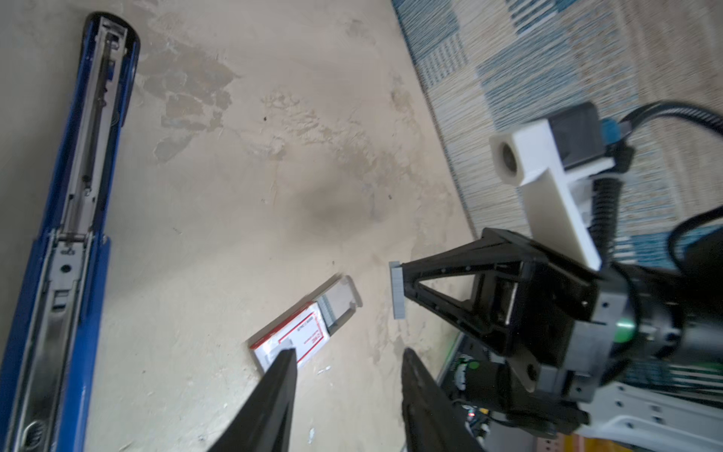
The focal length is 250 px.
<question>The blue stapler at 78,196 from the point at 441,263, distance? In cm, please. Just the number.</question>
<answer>22.1</answer>
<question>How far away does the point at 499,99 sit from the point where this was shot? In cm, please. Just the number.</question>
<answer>53.7</answer>
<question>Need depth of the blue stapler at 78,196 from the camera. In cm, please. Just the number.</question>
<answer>14.3</answer>
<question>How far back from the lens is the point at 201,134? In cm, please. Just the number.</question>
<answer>22.1</answer>
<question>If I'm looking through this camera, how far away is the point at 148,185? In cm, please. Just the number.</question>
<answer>18.7</answer>
